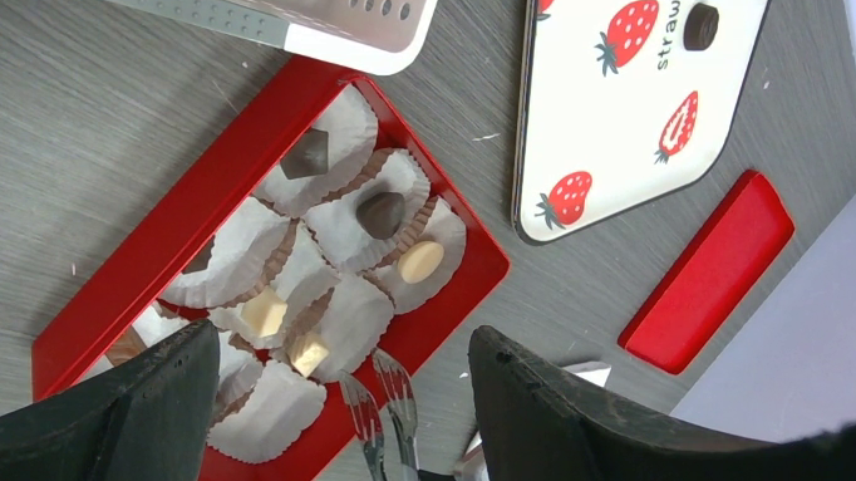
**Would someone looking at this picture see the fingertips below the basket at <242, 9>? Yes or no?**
yes

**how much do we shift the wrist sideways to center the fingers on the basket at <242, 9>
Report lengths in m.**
left 0.038 m

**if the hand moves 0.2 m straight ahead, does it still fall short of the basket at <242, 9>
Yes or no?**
no

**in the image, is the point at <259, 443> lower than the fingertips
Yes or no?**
yes

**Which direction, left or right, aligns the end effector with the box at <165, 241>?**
left

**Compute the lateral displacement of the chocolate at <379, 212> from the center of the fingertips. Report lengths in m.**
right 0.022 m

